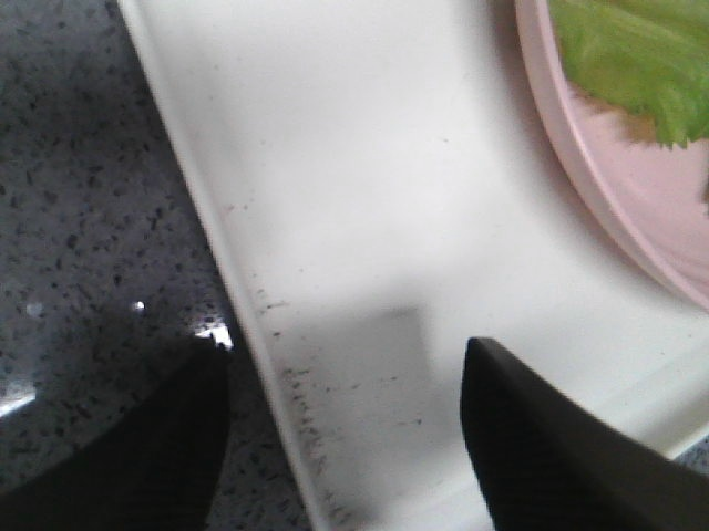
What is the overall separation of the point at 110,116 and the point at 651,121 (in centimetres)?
14.6

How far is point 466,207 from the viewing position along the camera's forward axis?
0.149m

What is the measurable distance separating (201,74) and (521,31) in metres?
0.080

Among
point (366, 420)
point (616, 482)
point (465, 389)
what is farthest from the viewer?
point (366, 420)

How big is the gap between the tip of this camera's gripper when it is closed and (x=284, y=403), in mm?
16

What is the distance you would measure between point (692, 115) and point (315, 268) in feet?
0.391

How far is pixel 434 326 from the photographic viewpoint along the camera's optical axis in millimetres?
145

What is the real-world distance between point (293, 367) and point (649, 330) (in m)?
0.114

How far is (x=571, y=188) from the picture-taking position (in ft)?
0.512

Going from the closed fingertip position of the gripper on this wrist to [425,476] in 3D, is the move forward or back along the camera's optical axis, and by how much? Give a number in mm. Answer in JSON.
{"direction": "forward", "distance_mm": 22}

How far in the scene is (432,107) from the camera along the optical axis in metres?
0.146

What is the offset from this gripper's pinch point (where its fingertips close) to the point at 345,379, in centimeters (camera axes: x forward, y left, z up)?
(1.5, -0.1, -0.5)

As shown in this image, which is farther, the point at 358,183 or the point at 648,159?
the point at 648,159

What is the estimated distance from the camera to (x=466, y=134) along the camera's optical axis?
14.9 cm

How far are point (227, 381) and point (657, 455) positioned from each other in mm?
83

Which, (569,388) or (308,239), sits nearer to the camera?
(308,239)

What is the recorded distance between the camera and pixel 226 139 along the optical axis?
12.7cm

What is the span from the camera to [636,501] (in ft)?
0.206

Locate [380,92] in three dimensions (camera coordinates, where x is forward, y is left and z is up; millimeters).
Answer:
(141, -11, 38)

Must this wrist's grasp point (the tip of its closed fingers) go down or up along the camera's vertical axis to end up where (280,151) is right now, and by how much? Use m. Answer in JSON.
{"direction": "up", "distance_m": 0.052}

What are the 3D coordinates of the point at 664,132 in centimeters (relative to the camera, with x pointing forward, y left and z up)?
(15.8, -9.3, 3.1)

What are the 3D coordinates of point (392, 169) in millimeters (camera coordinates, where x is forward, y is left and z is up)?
(142, -14, 18)

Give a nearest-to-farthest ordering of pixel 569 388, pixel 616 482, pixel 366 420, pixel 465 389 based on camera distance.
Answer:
pixel 616 482, pixel 465 389, pixel 366 420, pixel 569 388

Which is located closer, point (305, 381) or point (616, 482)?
point (616, 482)

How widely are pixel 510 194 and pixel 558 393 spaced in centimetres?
7.2

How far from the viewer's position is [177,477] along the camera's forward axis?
0.086 m

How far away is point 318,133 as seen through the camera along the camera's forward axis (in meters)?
0.135
